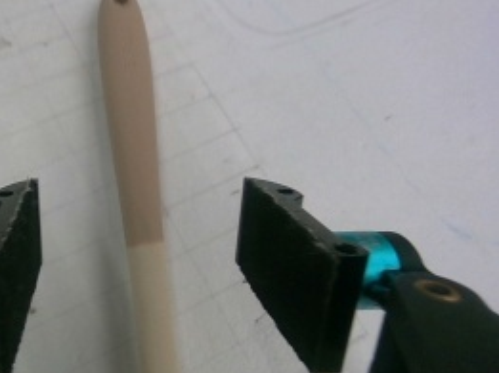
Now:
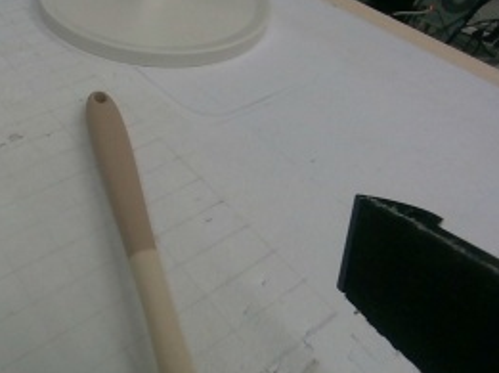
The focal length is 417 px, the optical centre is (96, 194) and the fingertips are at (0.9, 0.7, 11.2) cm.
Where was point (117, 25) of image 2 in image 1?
out of view
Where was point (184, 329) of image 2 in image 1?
[180, 336]
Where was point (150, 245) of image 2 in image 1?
[155, 231]
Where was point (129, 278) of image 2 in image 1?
[124, 267]
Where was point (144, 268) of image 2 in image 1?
[144, 265]
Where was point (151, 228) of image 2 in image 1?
[161, 197]
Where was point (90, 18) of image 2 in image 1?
out of view
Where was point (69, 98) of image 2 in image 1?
out of view
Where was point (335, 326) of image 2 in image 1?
[357, 352]
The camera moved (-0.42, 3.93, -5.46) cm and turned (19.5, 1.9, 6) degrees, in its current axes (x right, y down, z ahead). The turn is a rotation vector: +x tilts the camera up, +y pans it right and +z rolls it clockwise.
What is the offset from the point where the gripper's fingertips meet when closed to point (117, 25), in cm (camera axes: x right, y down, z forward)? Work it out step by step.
In image 1: out of view, so can't triangulate
Depth by eye ~ 32.2 cm
Right of the camera = (x - centre x) * depth / focal length = (117 - 96) * 32.2 / 417 = 1.6 cm
Down from the camera = (y - centre y) * depth / focal length = (25 - 194) * 32.2 / 417 = -13.0 cm
Offset = (right, down, depth) - fingertips = (1.6, -13.0, 32.2) - (0.9, 0.7, 11.2) = (0.7, -13.7, 21.0) cm
Between the fingers? no
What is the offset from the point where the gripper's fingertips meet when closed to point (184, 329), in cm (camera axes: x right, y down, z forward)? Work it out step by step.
In image 1: (180, 336)
Lens distortion: small
With the camera's turn undone = (180, 336) rotated by (-19.5, -1.9, -6) degrees = (206, 509)
Parallax in y = 509 - 329 = 180 px
Pixels from centre = 509 - 194 = 315 px
Depth = (focal length * move down - pixels from centre * move ahead) / parallax = (417 * 3.93 - 315 * (-5.46)) / 180 = (1638.81 - (-1719.9)) / 180 = 3358.71 / 180 = 18.7 cm
Right of the camera = (x - centre x) * depth / focal length = (184 - 96) * 18.7 / 417 = 3.9 cm
Down from the camera = (y - centre y) * depth / focal length = (329 - 194) * 18.7 / 417 = 6.1 cm
Offset = (right, down, depth) - fingertips = (3.9, 6.1, 18.7) - (0.9, 0.7, 11.2) = (3.0, 5.4, 7.5) cm
Between the fingers? no
